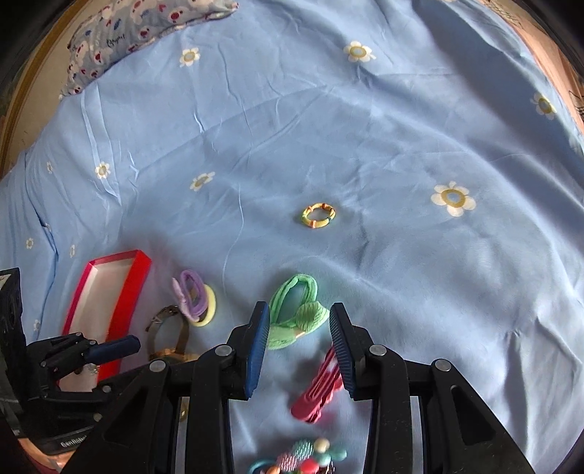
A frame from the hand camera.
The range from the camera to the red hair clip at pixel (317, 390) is twelve centimetres.
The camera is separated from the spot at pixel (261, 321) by ten centimetres.
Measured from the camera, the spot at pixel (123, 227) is thirty-four centimetres away.
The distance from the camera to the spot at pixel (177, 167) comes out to thirty-six centimetres.
